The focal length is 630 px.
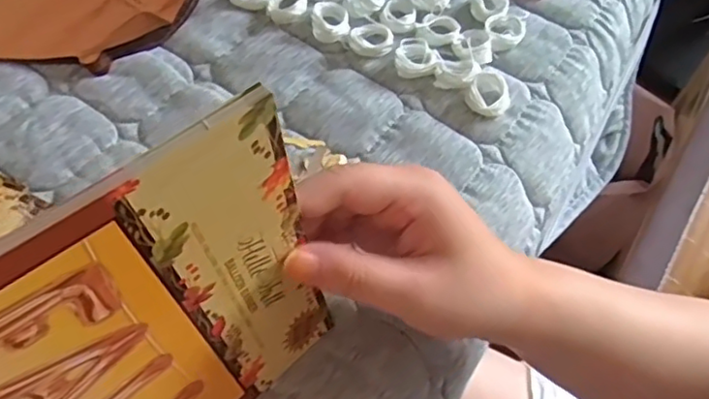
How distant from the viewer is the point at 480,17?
1.479 ft

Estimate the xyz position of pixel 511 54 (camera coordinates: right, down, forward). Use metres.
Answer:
(0.114, -0.105, 0.439)

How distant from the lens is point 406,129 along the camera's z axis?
1.338ft

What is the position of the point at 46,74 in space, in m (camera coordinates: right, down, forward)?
(-0.209, -0.087, 0.434)

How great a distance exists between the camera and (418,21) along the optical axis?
1.457 ft

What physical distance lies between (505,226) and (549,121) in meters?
0.083

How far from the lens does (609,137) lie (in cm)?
68.0

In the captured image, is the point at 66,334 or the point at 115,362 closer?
the point at 66,334

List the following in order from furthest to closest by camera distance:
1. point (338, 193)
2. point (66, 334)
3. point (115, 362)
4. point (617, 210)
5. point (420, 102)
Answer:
point (617, 210)
point (420, 102)
point (338, 193)
point (115, 362)
point (66, 334)

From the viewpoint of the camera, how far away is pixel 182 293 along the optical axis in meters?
0.238

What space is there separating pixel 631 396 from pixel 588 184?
357mm

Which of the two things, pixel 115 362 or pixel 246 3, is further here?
pixel 246 3

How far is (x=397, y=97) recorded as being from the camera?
0.424 m

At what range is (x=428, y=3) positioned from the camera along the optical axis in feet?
1.479

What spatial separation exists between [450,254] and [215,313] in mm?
101

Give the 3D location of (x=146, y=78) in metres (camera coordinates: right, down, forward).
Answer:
(-0.140, -0.083, 0.428)

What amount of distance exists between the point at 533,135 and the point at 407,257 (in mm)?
176

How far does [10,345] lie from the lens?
0.640 ft

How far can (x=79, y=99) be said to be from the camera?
423mm

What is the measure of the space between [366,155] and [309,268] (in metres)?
0.148

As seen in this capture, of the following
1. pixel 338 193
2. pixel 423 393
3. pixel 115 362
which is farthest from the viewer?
pixel 423 393

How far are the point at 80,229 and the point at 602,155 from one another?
61.8 cm

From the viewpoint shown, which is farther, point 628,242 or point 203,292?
point 628,242
